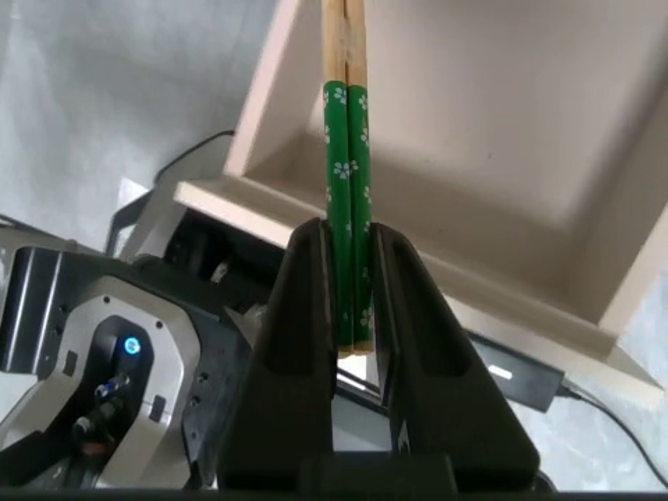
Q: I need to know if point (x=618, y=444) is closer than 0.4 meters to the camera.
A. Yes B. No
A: B
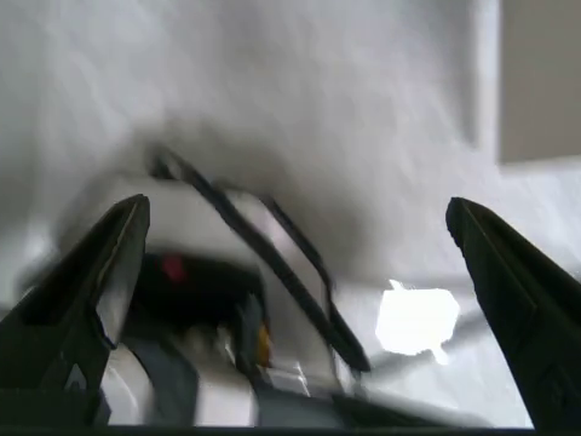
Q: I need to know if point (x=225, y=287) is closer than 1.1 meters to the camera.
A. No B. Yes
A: B
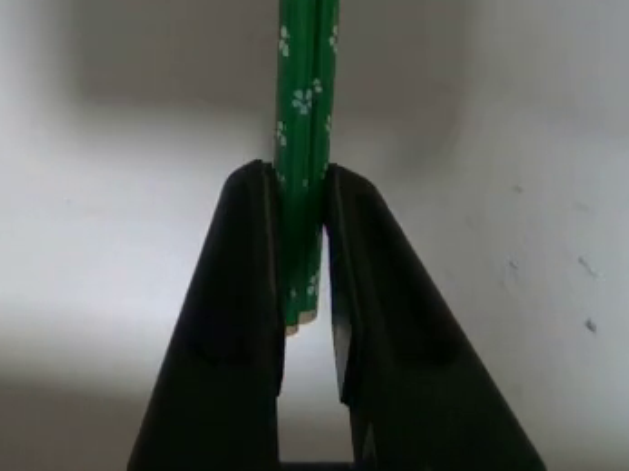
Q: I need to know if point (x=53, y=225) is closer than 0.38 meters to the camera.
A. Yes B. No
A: A
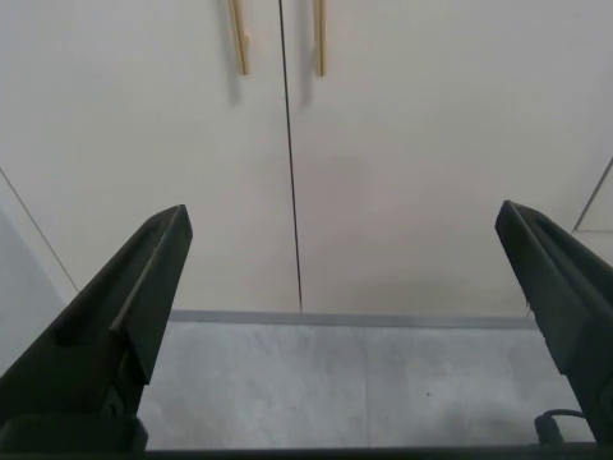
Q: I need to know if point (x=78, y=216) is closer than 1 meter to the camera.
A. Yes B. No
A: A
